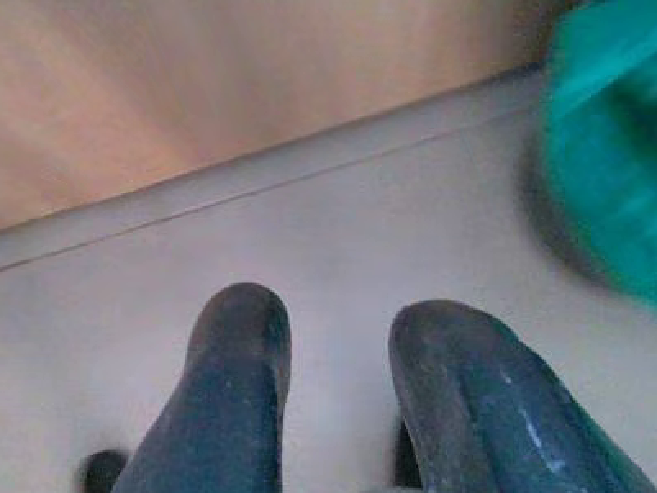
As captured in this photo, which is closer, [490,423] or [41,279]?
[490,423]

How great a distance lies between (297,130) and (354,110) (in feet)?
0.183

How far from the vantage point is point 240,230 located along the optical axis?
702 millimetres

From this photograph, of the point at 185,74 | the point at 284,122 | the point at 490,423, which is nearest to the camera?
the point at 490,423

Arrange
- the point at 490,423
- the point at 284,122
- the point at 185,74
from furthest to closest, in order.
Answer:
the point at 284,122 > the point at 185,74 > the point at 490,423

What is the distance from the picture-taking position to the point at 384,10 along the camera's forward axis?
486 mm

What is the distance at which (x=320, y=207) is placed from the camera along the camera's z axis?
0.705 m

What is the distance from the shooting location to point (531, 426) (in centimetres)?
6.6

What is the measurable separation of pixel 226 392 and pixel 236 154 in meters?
0.601

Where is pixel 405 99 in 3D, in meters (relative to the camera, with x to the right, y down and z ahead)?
(0.069, -0.136, 0.634)

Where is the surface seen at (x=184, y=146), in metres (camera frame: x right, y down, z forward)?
(-0.134, -0.092, 0.607)

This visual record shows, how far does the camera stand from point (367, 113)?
0.646 meters

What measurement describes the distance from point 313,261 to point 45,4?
38.6 cm

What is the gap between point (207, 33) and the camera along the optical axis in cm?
44.8

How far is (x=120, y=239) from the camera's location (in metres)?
0.703

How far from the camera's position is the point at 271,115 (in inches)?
23.37

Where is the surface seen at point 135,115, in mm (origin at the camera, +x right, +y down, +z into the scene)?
(-157, -106, 528)

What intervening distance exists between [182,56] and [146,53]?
27mm

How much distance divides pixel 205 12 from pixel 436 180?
348mm

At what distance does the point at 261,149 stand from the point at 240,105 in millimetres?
101

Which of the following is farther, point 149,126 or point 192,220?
point 192,220

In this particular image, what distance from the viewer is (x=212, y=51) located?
0.471 metres

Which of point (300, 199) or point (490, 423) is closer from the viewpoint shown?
point (490, 423)
